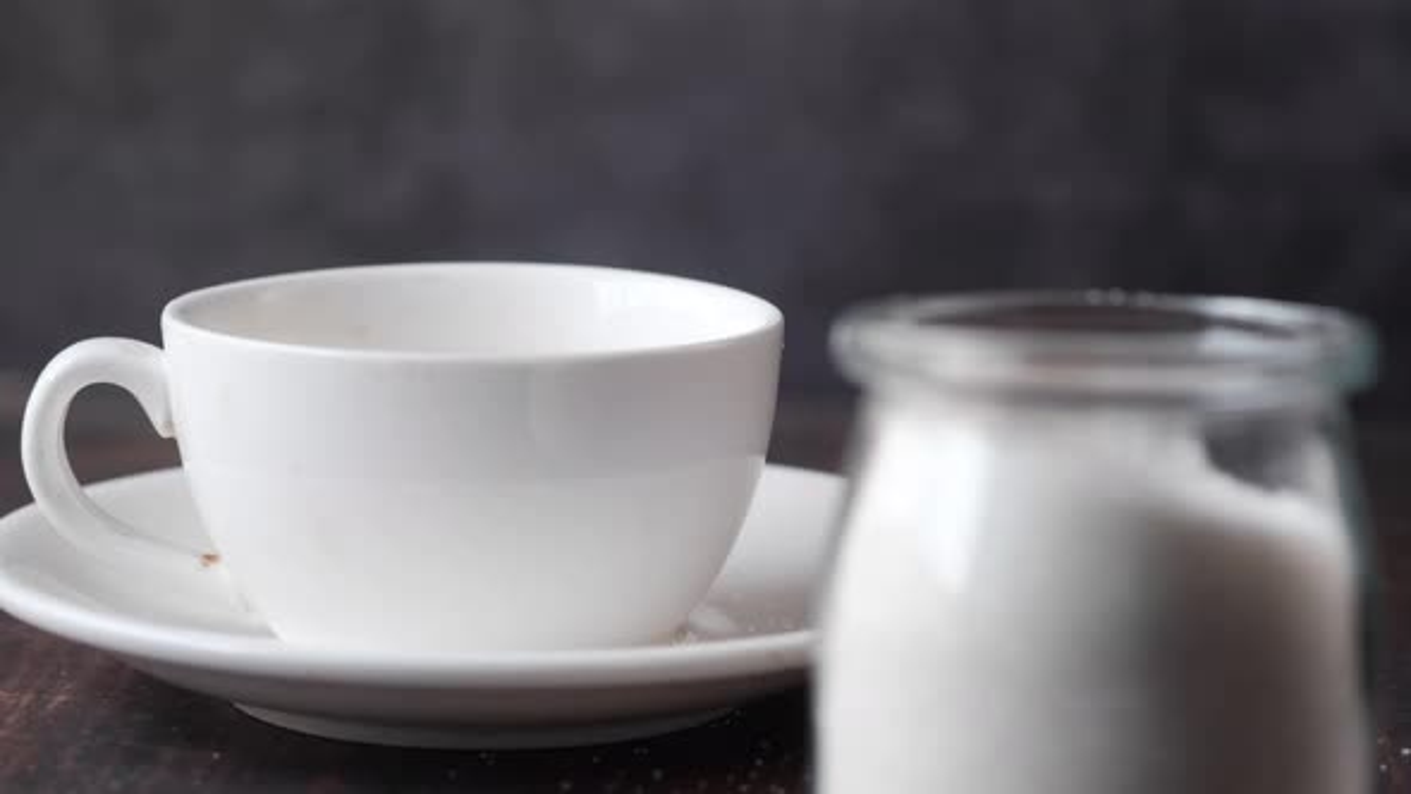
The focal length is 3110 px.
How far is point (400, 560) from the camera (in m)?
0.443
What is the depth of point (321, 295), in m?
0.511
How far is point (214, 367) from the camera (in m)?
0.446
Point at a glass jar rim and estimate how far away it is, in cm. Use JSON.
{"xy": [1106, 343], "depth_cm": 34.7}
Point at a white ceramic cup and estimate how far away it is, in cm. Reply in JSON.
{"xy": [446, 450], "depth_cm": 43.5}
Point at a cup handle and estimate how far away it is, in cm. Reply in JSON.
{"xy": [63, 479], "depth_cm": 48.7}
